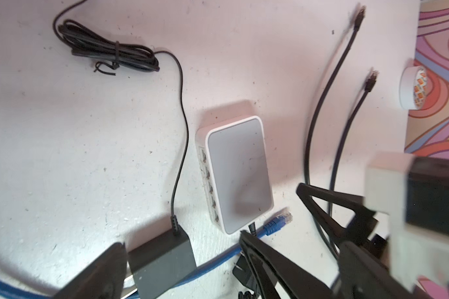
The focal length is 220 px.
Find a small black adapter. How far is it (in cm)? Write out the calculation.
Pixel: (162, 261)
Edge pixels: (148, 241), (174, 285)
Span in the image = sqrt((174 - 148)^2 + (285 - 241)^2) = 51 px
Real span ≈ 4.1 cm
Depth = focal length * real span / span in the image = 220 * 4.1 / 51 = 17.7 cm
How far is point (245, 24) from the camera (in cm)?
23.4
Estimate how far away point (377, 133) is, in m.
0.439
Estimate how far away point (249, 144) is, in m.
0.226
